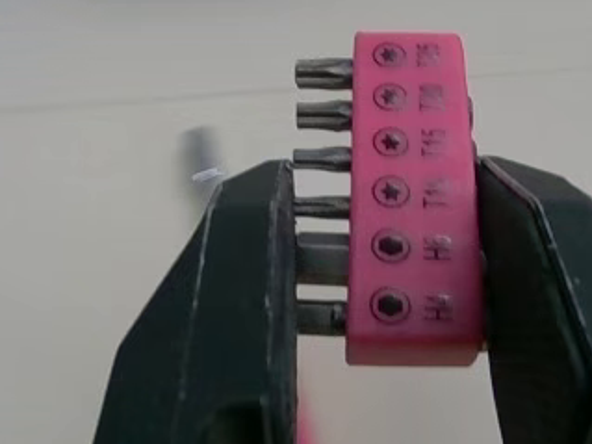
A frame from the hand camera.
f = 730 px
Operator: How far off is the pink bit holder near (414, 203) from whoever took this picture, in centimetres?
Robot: From the viewpoint of this photo, the pink bit holder near (414, 203) is 8.7 centimetres away.
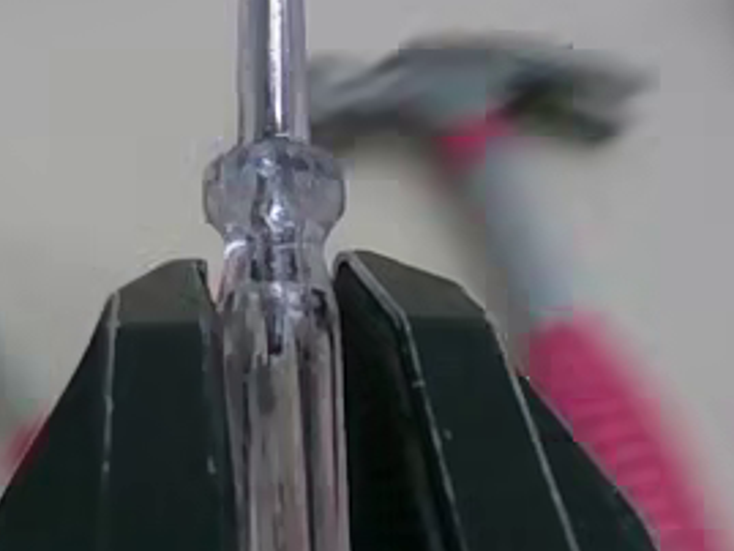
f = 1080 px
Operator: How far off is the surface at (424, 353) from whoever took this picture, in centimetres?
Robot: From the viewpoint of this photo, the surface at (424, 353) is 7.4 centimetres away.
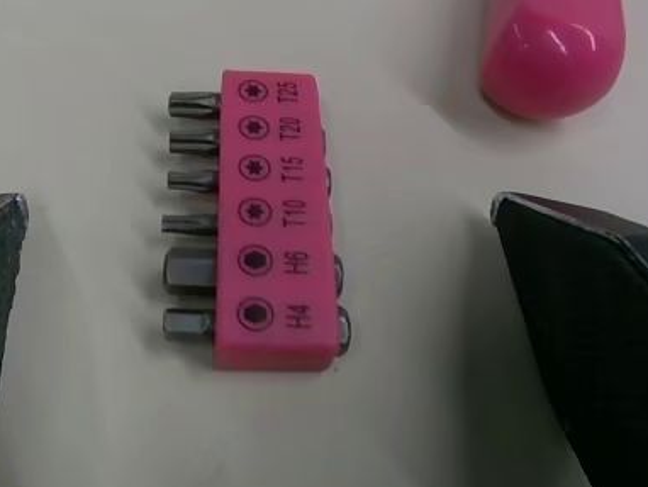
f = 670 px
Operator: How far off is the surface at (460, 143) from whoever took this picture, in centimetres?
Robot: From the viewpoint of this photo, the surface at (460, 143) is 11.3 centimetres away.
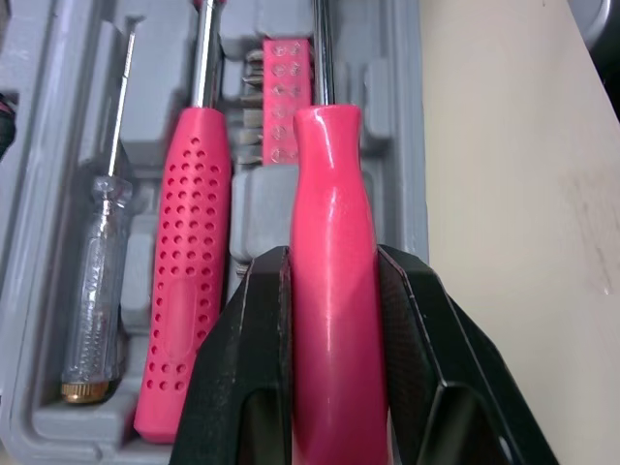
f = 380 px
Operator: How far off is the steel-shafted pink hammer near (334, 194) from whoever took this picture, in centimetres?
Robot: From the viewpoint of this photo, the steel-shafted pink hammer near (334, 194) is 9.0 centimetres away.
